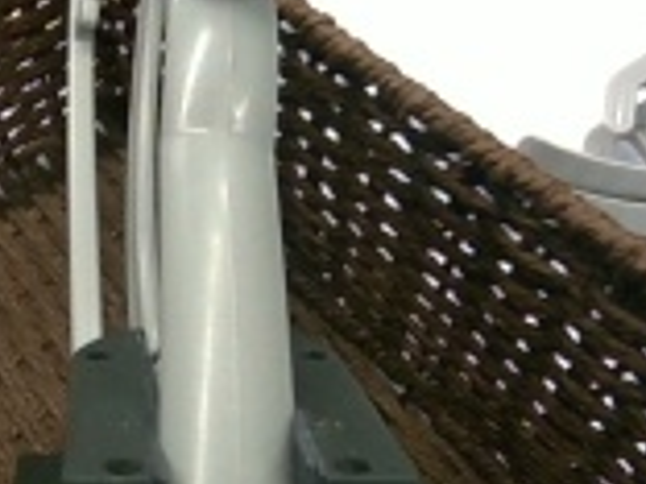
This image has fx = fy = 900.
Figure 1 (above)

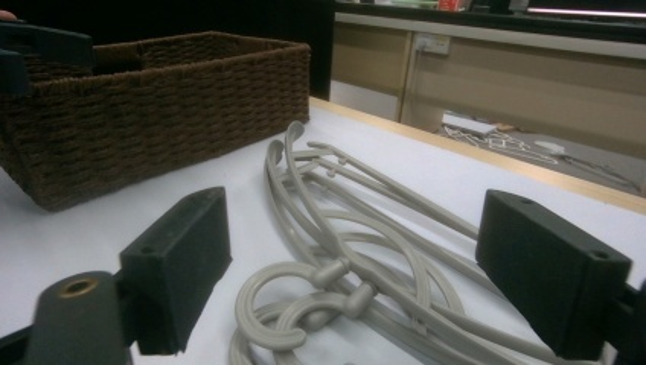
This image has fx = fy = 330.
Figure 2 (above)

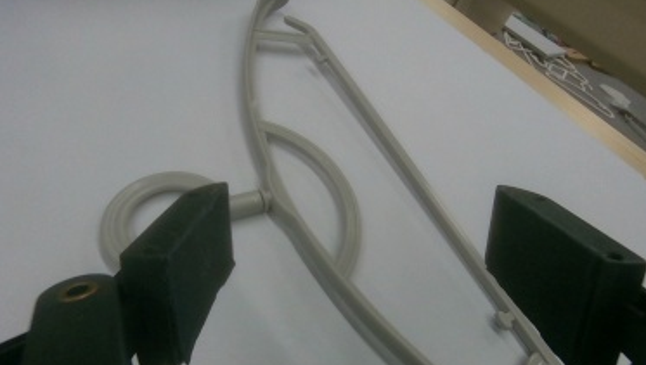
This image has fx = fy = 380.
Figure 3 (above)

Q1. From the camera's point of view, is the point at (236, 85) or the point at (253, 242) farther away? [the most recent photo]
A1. the point at (236, 85)

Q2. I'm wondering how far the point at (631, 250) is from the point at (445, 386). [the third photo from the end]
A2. around 98 millimeters

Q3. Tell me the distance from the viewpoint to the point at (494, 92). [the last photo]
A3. around 367 millimeters

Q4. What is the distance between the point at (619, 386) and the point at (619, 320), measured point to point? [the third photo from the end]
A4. around 21 millimeters

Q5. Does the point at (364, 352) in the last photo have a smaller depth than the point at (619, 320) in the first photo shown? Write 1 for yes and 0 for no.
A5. 1

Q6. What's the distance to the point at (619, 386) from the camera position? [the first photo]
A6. around 239 millimeters

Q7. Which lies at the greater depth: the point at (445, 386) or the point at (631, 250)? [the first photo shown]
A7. the point at (445, 386)

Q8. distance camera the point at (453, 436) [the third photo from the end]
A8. around 301 millimeters

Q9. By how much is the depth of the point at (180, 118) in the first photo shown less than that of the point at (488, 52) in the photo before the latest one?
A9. 1421 millimeters

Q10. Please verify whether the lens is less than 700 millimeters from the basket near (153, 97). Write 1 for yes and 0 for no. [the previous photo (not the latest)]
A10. 1

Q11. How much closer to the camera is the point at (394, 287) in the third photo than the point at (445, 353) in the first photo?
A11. 84 millimeters

